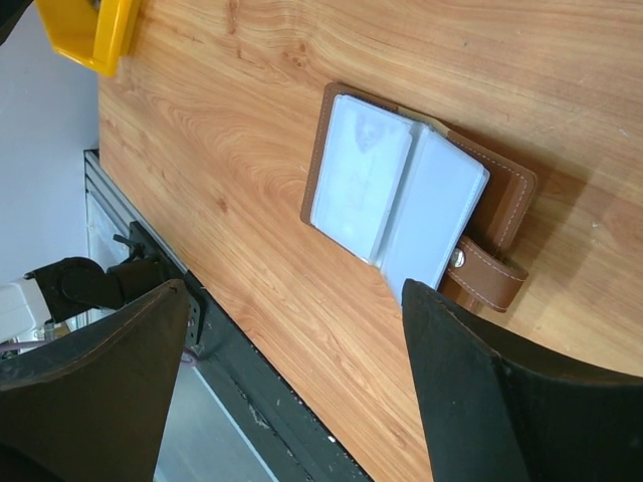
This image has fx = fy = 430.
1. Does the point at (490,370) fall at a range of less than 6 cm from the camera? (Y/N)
N
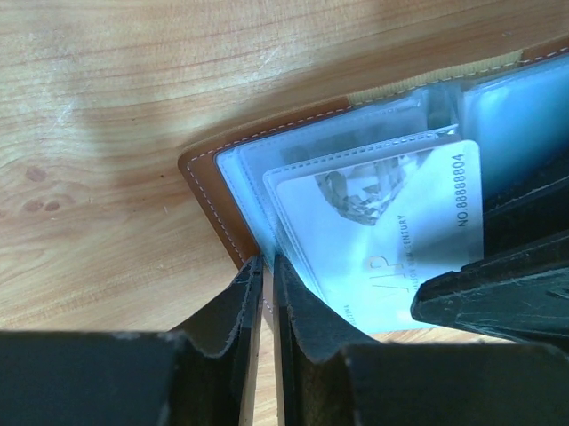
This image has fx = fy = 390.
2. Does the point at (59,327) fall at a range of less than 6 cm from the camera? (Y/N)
N
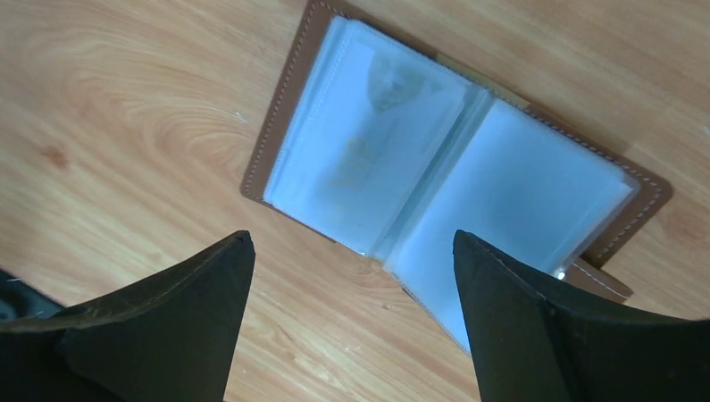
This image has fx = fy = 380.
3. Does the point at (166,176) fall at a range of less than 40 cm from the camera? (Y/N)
Y
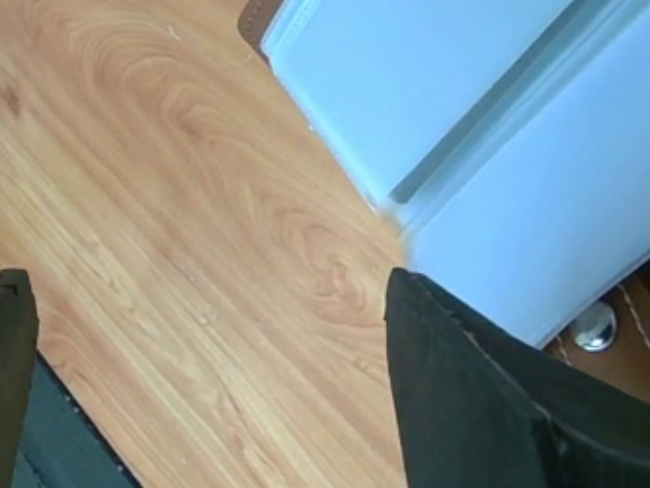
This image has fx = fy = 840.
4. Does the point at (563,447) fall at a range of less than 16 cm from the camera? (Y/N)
Y
